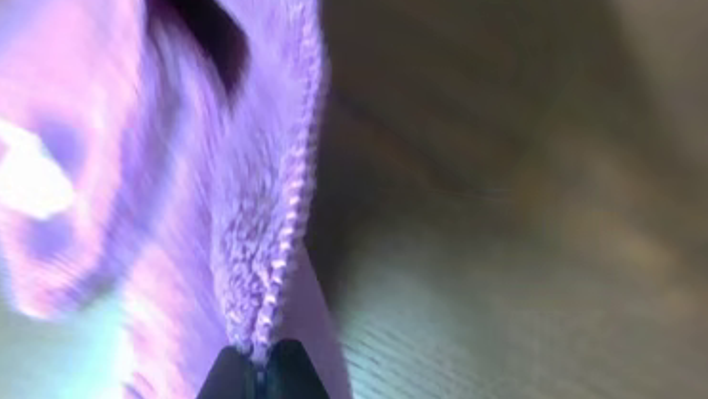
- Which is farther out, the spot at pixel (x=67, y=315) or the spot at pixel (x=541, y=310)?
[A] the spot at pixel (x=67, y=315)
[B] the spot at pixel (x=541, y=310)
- [A]
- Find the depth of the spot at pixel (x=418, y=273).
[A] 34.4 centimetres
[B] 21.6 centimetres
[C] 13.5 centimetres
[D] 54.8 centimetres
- [B]
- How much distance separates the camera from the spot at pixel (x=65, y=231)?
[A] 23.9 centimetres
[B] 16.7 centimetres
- [A]
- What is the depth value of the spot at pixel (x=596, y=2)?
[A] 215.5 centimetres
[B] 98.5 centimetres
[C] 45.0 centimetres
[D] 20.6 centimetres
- [D]
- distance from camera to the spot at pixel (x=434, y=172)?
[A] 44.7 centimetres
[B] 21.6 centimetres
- [B]
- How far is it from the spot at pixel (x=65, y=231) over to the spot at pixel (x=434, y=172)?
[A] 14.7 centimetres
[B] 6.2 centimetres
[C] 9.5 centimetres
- [A]
